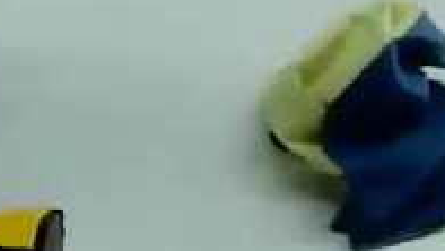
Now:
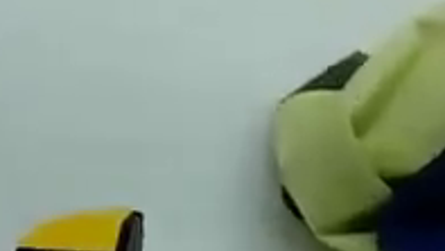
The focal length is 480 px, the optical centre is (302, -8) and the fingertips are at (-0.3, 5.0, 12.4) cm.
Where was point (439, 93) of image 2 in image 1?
[356, 54]
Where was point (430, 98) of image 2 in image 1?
[351, 57]
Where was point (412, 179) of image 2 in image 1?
[336, 104]
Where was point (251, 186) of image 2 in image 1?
[245, 131]
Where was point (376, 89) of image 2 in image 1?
[316, 54]
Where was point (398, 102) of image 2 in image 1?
[335, 63]
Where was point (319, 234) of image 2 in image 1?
[290, 143]
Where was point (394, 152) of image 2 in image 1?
[328, 88]
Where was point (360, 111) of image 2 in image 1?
[304, 66]
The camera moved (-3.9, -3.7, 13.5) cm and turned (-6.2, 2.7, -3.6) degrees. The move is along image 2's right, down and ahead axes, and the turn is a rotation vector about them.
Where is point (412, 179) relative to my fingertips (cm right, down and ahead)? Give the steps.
Match in image 1: (336, 104)
Lens distortion: too large to triangulate
Depth by eye ≈ 17.7 cm
Right of the camera ≈ 4.4 cm
Down from the camera ≈ 7.4 cm
Offset = (right, down, depth) - fingertips = (4.4, 7.4, 17.7) - (-0.3, 5.0, 12.4) = (4.7, 2.4, 5.3) cm
Between the fingers? no
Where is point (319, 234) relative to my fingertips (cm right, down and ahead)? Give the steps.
Match in image 1: (290, 143)
Lens distortion: too large to triangulate
Depth by eye ≈ 18.7 cm
Right of the camera ≈ 0.7 cm
Down from the camera ≈ 10.3 cm
Offset = (right, down, depth) - fingertips = (0.7, 10.3, 18.7) - (-0.3, 5.0, 12.4) = (1.0, 5.3, 6.3) cm
Between the fingers? no
